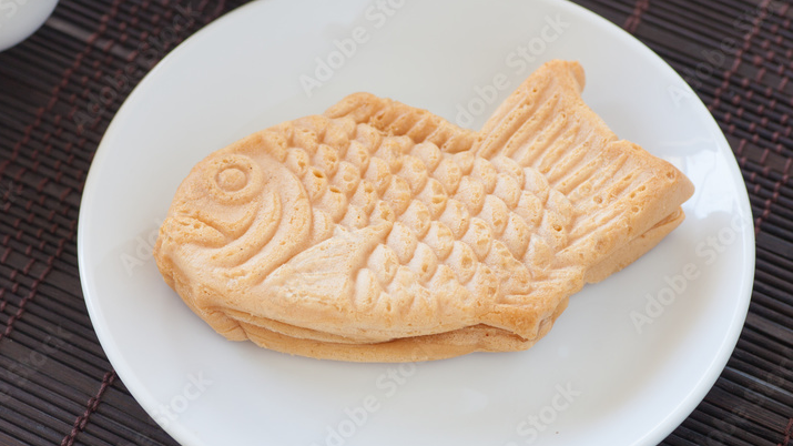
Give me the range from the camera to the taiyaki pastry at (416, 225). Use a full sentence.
The taiyaki pastry at (416, 225) has a depth from the camera of 15.0 inches.

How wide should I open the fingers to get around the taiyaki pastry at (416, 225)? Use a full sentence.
The real width of the taiyaki pastry at (416, 225) is roughly 2.5 inches.

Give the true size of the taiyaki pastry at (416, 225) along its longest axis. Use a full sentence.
Lengthwise, the taiyaki pastry at (416, 225) comes in at around 5.2 inches.

